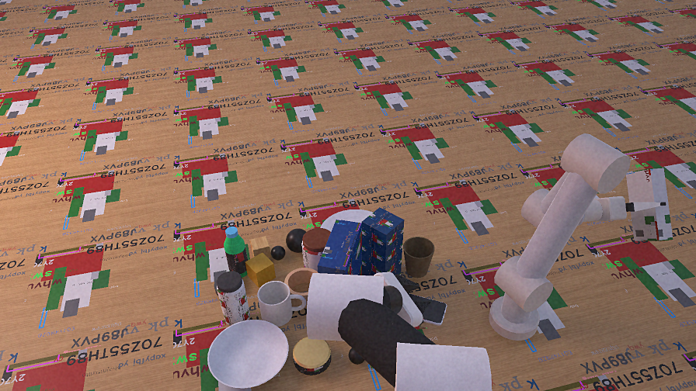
depth from camera for the surface at x=161, y=79
No need to be exact. Don't use digits.
Answer:
Two hundred thirty-four centimetres
What's the camera depth reading for the ball at x=295, y=240? No need to be exact. Don't use digits.
Answer:
One hundred forty-four centimetres
Where along the depth axis is the cup at x=418, y=250, counting from the camera? No need to be exact. Don't use digits.
Answer:
One hundred forty-two centimetres
What's the additional depth of the surface at x=8, y=159 compared with the box at x=382, y=243? No need to be exact. Don't use digits.
Answer:
Sixty centimetres
What distance separates the mug at x=275, y=296 from the camera? No need to be exact. Don't use digits.
Answer:
One hundred thirty-three centimetres
Which object, the surface at x=526, y=217 or the surface at x=468, y=254, has more distance to the camera?
Answer:
The surface at x=468, y=254
If I'm looking through this camera, how far away is the surface at x=648, y=234? No need to be exact. Don't use digits.
Answer:
One hundred twenty-nine centimetres
how far between the surface at x=8, y=159 and the ball at x=295, y=240
No need to be exact. Don't use digits.
Answer:
One hundred seventeen centimetres
